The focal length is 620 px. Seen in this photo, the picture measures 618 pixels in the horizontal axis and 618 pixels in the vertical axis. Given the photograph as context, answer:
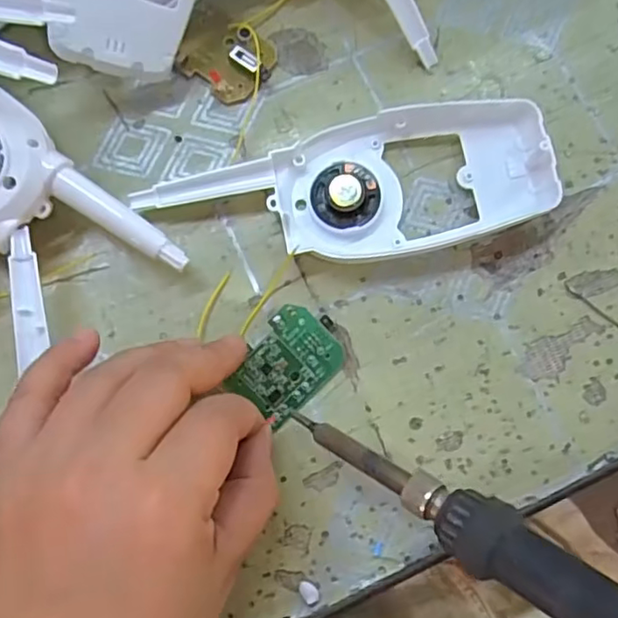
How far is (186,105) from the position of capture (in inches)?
10.61

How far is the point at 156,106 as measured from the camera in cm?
27.0

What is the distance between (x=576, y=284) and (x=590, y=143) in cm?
6.5

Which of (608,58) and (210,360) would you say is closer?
(210,360)

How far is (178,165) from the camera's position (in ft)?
0.864

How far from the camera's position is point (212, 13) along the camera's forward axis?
10.85 inches

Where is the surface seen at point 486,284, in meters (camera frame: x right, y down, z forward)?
(0.073, -0.010, 0.255)

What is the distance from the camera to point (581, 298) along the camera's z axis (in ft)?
0.832

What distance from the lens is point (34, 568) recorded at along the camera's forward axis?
0.527 feet

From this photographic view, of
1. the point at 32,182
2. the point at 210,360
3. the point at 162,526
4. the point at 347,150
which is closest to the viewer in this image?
the point at 162,526

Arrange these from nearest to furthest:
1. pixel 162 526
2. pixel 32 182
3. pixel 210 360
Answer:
pixel 162 526
pixel 210 360
pixel 32 182

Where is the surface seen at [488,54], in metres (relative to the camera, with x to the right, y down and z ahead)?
(0.081, -0.114, 0.278)

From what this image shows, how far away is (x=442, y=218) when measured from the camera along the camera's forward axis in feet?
0.856

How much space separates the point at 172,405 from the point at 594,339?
171 mm

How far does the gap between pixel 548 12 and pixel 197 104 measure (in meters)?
0.165

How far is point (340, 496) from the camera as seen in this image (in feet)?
0.777

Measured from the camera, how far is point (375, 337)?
0.819 feet

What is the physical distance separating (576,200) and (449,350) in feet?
0.282

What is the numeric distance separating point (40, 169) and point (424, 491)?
17.9 centimetres

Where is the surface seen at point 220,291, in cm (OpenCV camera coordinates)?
(-3.7, -0.7, 25.4)

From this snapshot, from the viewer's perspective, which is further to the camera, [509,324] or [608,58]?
[608,58]

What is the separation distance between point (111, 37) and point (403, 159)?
0.418ft

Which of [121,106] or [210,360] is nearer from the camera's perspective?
[210,360]
